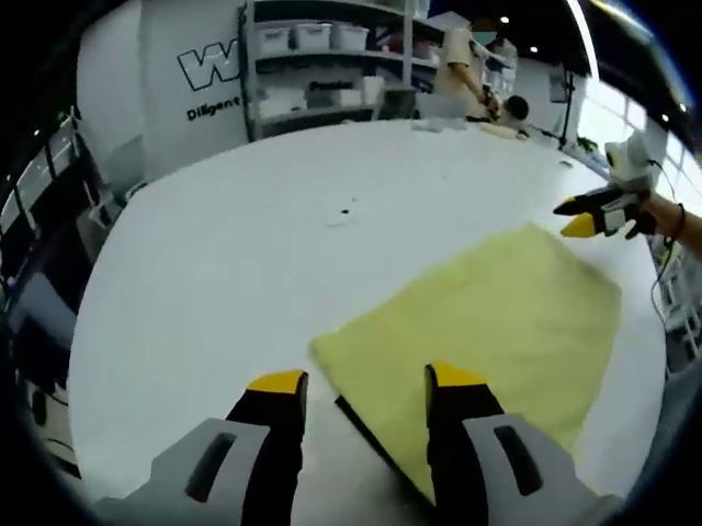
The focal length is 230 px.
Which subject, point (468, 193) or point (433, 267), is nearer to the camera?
point (433, 267)

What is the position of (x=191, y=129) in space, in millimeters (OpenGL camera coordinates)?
(-1537, 1238, -1503)

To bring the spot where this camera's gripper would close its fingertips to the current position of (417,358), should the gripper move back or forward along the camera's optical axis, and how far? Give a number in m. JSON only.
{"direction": "forward", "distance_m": 0.034}

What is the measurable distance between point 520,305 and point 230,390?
268mm

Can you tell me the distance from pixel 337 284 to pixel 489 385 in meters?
0.160

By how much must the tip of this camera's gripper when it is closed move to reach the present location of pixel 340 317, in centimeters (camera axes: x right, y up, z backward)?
(-1.0, 0.5, -6.7)

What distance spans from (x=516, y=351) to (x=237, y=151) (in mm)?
806

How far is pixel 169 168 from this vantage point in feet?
5.067

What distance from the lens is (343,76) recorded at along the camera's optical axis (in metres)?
2.009

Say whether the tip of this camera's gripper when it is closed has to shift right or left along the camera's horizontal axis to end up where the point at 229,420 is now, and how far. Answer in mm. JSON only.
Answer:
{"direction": "left", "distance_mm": 41}

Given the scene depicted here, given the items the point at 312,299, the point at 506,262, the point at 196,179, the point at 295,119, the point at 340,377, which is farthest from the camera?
the point at 295,119

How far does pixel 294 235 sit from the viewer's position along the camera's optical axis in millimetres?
274

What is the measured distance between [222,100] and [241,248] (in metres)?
2.263

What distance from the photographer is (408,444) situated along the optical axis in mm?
112

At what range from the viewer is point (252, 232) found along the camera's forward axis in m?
0.281

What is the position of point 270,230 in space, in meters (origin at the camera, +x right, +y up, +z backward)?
(-0.109, 0.041, -0.282)

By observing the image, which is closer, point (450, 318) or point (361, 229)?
point (450, 318)

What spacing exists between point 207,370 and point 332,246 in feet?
0.595

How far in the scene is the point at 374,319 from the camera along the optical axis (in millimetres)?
186

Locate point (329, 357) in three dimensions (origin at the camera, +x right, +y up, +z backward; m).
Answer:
(-0.020, -0.071, -0.162)

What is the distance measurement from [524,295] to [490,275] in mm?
45

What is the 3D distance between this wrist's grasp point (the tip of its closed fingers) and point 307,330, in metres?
0.069

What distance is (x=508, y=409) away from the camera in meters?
0.118

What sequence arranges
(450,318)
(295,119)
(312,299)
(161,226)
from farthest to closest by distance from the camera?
1. (295,119)
2. (161,226)
3. (312,299)
4. (450,318)

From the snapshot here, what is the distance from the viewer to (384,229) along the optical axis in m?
0.279

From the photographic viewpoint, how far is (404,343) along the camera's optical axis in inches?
6.65

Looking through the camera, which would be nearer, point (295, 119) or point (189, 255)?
point (189, 255)
